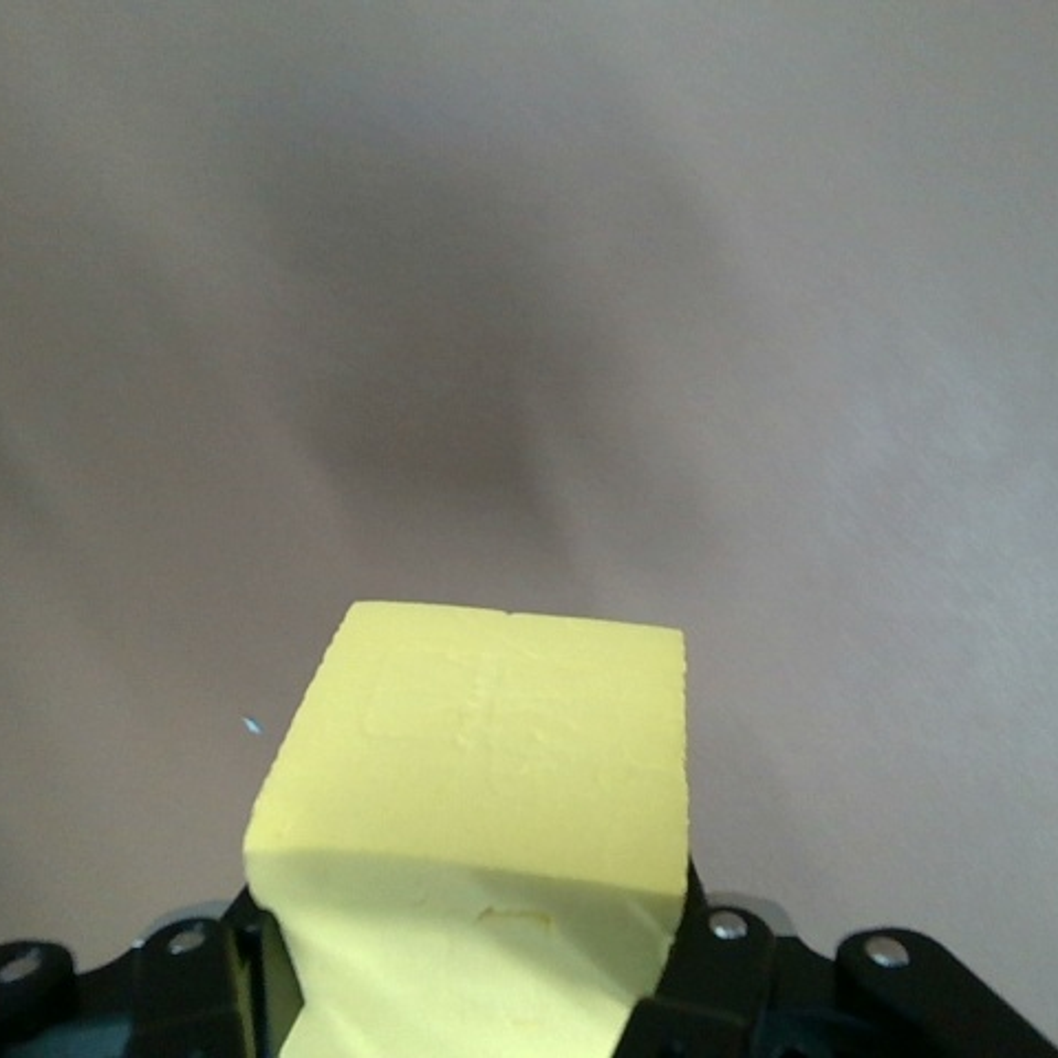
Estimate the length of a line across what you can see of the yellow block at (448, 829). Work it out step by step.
Physical span ~ 6.0 cm
Opposite edges: (247, 829), (686, 829)
Span in pixels = 686 - 247 = 439 px
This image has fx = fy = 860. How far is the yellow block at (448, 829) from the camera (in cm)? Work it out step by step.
Depth = focal length * physical span / span in pixels = 860 * 6.0 / 439 = 11.8 cm
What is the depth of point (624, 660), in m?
0.146
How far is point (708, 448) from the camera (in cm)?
27.7
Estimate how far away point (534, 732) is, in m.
0.131
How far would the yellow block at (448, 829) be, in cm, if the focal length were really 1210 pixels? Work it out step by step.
Depth = focal length * physical span / span in pixels = 1210 * 6.0 / 439 = 16.5 cm
